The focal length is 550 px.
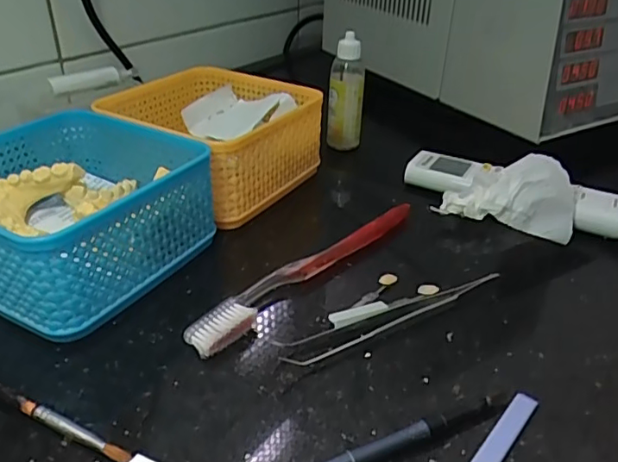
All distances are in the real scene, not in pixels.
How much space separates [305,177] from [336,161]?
0.411ft

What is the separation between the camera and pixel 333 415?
0.803 ft

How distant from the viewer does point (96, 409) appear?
0.798 feet

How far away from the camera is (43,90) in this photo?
45.9 centimetres

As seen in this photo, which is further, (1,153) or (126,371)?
(1,153)

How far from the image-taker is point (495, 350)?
0.282 m

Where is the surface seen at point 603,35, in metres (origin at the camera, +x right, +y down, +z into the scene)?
(0.272, -0.180, 0.507)

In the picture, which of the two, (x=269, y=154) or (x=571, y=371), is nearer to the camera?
(x=571, y=371)

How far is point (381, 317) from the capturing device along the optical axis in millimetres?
291

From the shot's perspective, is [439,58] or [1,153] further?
[439,58]

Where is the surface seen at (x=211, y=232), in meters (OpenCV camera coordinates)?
(-0.062, 0.001, 0.351)

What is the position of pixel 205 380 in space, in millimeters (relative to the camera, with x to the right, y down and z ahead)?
(-49, 71, 260)

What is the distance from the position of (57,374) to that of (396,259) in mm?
207

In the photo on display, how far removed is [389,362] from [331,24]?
545 millimetres

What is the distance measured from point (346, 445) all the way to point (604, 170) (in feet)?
1.568

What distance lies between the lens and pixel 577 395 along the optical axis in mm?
258

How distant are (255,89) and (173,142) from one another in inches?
5.11

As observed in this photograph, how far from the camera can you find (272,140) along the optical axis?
37.1 centimetres

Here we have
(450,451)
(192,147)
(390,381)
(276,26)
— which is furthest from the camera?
(276,26)

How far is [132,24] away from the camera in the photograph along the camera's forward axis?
992 millimetres

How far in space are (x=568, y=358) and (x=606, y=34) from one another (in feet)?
1.196

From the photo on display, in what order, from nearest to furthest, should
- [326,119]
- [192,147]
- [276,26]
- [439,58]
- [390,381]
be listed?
[390,381] → [192,147] → [326,119] → [439,58] → [276,26]

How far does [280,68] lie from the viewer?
809 millimetres
